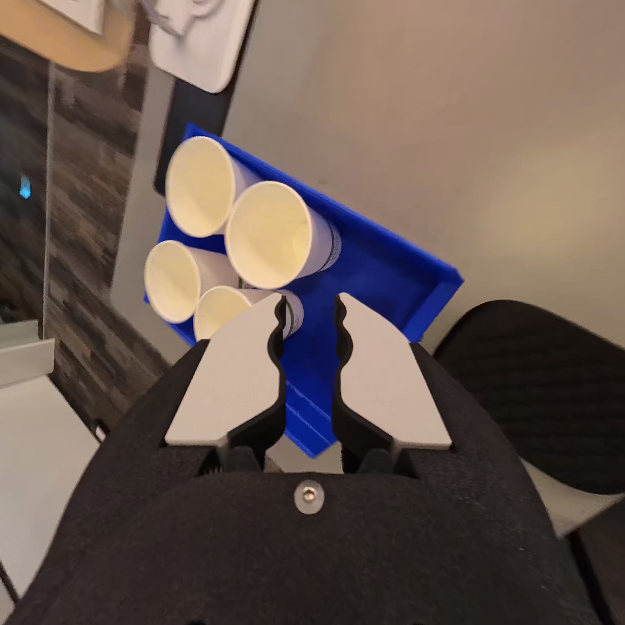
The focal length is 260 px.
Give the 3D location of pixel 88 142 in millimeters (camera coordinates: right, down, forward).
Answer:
(-1462, -1106, 1708)

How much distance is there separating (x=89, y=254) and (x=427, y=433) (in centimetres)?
254.5

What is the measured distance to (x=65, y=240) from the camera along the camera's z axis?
2060 mm

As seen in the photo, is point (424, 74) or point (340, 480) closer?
point (340, 480)

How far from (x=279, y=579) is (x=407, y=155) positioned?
31.9 centimetres

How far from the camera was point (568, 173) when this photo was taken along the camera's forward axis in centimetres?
21.7

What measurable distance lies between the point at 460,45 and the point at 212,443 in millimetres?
356

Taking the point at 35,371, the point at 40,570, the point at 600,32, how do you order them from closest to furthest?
the point at 40,570 < the point at 600,32 < the point at 35,371

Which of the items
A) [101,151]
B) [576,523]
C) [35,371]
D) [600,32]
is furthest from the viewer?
[35,371]

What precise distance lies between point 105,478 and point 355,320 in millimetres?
86

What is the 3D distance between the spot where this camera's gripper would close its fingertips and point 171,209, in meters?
0.217

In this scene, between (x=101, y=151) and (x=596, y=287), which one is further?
(x=101, y=151)

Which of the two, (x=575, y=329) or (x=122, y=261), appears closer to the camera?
(x=575, y=329)

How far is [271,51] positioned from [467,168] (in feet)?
0.887

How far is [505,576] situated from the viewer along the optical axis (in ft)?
0.134

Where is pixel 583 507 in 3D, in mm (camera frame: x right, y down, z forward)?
(256, 184, 248)

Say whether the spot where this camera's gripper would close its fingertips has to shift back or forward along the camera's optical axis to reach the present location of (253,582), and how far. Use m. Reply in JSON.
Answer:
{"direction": "back", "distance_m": 0.105}

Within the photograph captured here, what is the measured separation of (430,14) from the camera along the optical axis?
24.0 centimetres

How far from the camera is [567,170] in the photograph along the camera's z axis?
0.217m

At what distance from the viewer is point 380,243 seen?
272 millimetres

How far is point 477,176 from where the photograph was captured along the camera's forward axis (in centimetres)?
24.4

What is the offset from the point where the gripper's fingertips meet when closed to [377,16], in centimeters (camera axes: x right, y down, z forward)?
(6.5, -28.4, 11.4)

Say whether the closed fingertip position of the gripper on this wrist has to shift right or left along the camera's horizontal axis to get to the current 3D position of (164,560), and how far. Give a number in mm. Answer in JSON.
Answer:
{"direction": "left", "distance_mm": 23}

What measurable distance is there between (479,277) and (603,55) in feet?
0.587

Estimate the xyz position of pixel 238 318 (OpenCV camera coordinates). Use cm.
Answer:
(-3.0, 0.2, 10.6)

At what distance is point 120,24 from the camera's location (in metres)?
0.237

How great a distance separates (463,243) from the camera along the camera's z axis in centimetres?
25.8
